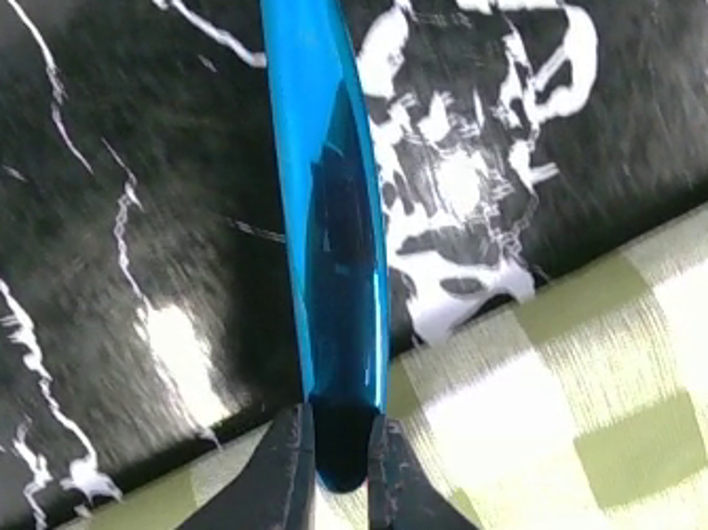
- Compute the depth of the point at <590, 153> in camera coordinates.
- Around 6.8 inches.
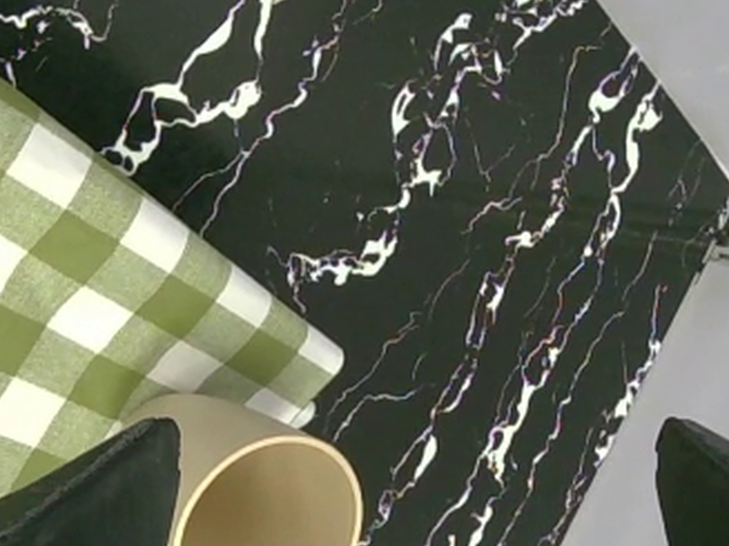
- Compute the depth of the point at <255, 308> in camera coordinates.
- Around 15.7 inches.
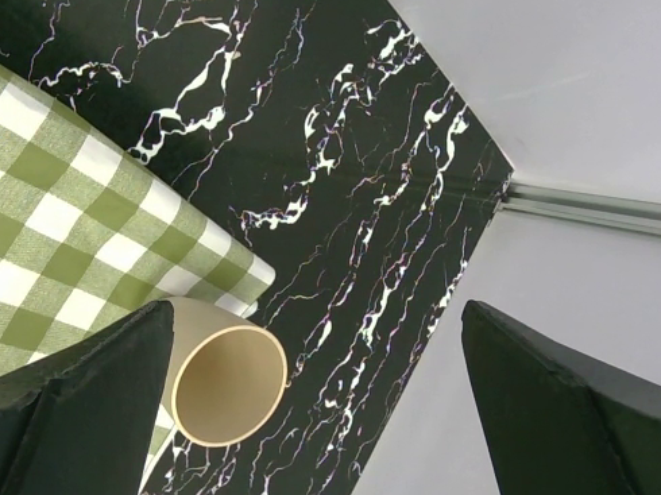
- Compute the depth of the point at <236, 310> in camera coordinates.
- Around 16.8 inches.
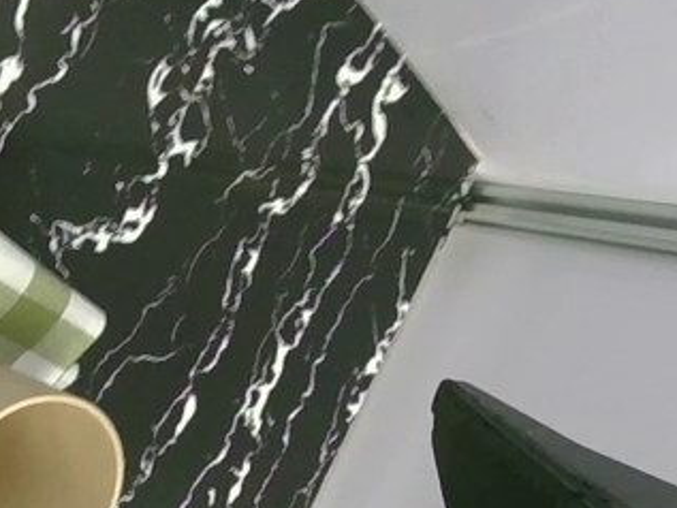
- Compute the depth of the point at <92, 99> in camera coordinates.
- Around 16.5 inches.
